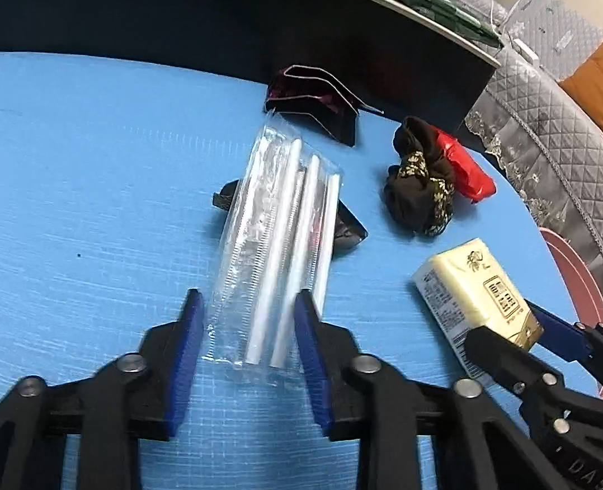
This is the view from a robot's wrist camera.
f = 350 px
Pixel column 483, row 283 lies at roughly 0.158 m from the camera.
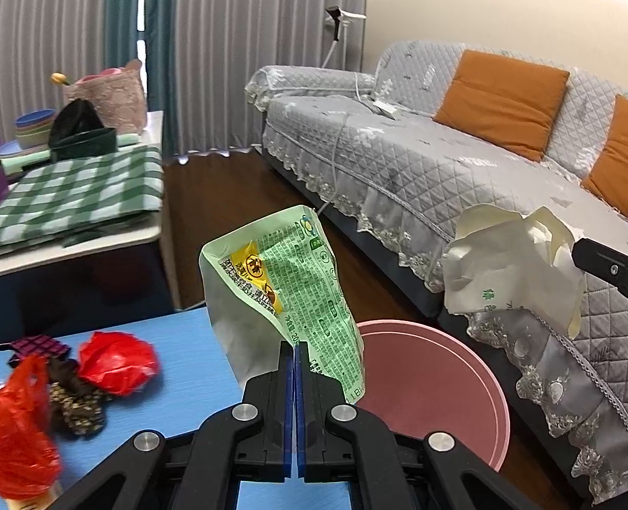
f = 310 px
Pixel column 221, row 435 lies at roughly 0.064 m from the camera.
